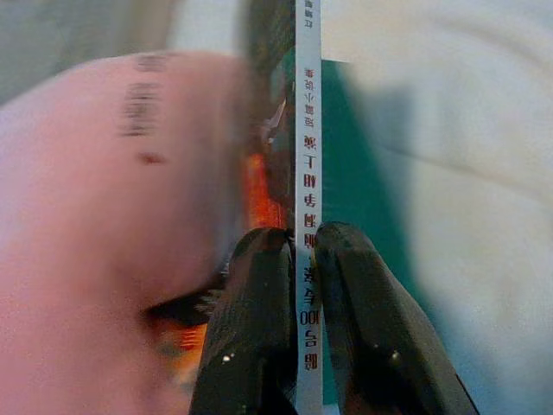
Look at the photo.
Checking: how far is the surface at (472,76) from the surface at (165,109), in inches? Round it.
7 inches
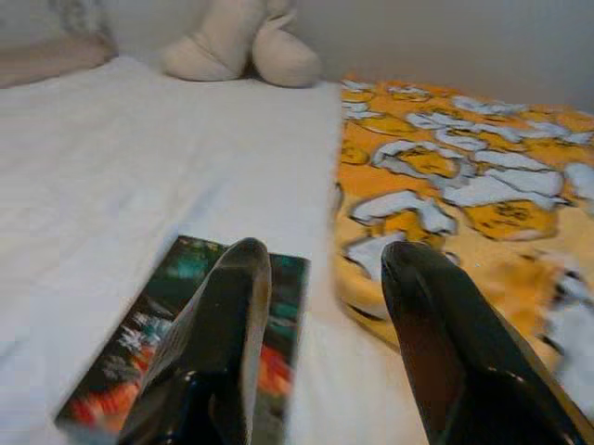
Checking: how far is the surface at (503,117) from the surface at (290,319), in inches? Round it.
38 inches
